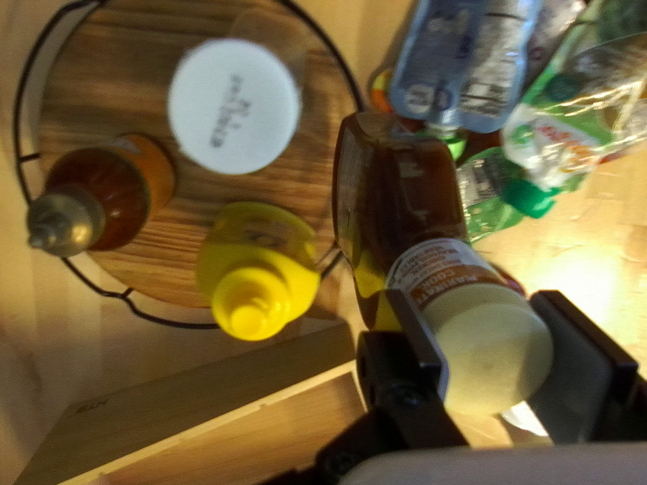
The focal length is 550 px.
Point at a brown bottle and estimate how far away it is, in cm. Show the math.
Position in the image: (110, 180)
Edge pixels: (83, 148), (114, 248)
Span in pixels = sqrt((114 - 83)^2 + (248 - 148)^2) = 105 px
Real span ≈ 5.4 cm
Depth = focal length * real span / span in pixels = 550 * 5.4 / 105 = 28.3 cm
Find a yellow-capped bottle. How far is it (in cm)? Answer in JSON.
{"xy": [257, 277], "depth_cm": 27.0}
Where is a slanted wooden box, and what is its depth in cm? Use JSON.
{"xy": [163, 445], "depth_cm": 39.0}
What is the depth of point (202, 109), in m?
0.179
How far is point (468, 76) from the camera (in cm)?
34.2
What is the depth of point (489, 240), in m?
0.421
